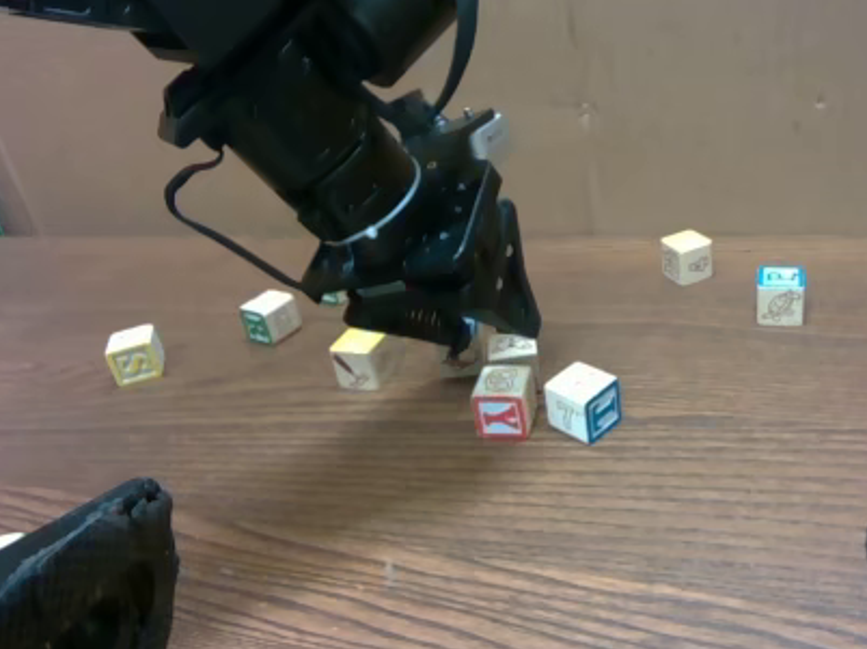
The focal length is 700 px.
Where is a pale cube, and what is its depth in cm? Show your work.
Position in the image: (583, 387)
Opposite edges: (583, 363), (583, 440)
Apparent size = 440 - 363 = 77 px
Actual size ≈ 4.4 cm
Depth = focal length × actual size / apparent size = 700 × 4.4 / 77 = 40.0 cm
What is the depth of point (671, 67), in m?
0.570
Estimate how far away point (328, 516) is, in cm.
36.5
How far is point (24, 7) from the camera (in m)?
0.210
